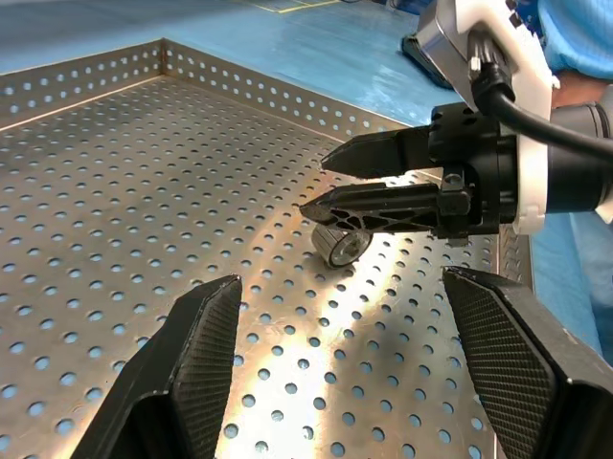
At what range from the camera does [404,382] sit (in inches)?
7.96

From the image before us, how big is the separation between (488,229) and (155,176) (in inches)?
9.10

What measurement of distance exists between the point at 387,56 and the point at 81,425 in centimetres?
72.0

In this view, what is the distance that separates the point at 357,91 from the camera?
525 mm

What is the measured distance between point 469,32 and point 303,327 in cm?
16.1

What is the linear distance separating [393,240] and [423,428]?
5.29 inches

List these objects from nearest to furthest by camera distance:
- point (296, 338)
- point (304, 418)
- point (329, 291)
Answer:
point (304, 418), point (296, 338), point (329, 291)

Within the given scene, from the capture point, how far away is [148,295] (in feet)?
0.681

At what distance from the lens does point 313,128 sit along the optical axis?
1.278 ft

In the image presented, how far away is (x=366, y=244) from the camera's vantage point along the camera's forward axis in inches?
9.89

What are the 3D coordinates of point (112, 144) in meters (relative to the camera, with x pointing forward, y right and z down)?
(0.304, -0.159, -0.072)

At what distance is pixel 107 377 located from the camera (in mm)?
171

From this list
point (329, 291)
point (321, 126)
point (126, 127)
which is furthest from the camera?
point (321, 126)

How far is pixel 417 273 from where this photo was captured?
10.32 inches

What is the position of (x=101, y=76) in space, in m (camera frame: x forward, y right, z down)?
(0.356, -0.198, -0.151)

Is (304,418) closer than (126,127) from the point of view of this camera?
Yes

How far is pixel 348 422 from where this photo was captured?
183 mm

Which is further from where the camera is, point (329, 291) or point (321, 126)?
point (321, 126)

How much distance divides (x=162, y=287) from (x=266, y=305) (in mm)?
60

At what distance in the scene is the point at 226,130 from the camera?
357 mm

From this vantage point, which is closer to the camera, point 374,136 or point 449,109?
point 449,109

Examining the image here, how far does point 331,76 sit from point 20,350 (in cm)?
50.6

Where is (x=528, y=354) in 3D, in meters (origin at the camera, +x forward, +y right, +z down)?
(0.066, 0.039, 0.021)
